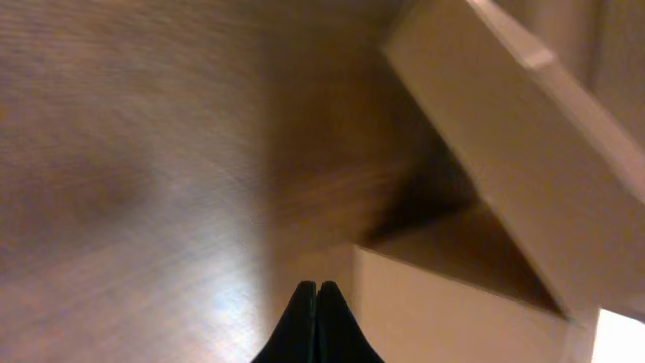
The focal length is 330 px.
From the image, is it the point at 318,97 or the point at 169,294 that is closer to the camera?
the point at 169,294

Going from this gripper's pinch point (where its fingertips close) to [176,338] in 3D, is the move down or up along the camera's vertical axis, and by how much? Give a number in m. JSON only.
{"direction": "down", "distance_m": 0.021}

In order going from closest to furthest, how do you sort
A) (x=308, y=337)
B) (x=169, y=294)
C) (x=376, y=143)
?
1. (x=308, y=337)
2. (x=169, y=294)
3. (x=376, y=143)

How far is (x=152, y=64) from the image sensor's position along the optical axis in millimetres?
97

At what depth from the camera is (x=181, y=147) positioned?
0.106 meters

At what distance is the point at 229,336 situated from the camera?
12.8 centimetres

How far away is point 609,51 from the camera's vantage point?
67.9cm

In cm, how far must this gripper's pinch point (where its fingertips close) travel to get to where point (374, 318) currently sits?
9.0

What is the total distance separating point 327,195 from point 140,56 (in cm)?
9.2

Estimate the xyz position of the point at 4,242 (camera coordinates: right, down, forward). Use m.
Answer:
(-0.078, 0.015, 0.079)

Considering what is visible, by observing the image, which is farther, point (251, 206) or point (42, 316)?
point (251, 206)

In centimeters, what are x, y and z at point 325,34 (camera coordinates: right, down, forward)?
(0.0, -6.4, 14.1)

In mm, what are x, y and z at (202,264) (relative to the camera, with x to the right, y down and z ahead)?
(-43, 29, 116)

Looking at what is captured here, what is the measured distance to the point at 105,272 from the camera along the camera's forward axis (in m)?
0.095

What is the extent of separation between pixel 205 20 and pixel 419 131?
0.141m

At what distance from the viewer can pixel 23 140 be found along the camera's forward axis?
0.079 metres

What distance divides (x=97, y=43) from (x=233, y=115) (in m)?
0.043

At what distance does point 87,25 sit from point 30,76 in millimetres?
19

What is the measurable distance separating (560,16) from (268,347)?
501 millimetres

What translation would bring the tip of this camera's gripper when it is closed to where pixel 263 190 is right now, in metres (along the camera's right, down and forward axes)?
(-0.023, -0.031, 0.035)

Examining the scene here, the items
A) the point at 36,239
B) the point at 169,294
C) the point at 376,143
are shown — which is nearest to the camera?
the point at 36,239

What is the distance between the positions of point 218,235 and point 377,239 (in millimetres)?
96

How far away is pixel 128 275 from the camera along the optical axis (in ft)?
0.327

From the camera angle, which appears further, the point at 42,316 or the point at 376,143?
the point at 376,143

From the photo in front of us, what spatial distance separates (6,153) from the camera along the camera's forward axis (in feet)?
0.255

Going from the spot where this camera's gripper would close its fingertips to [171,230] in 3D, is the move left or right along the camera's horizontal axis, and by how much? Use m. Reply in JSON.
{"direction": "left", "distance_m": 0.049}

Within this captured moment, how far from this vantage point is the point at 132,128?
0.095m
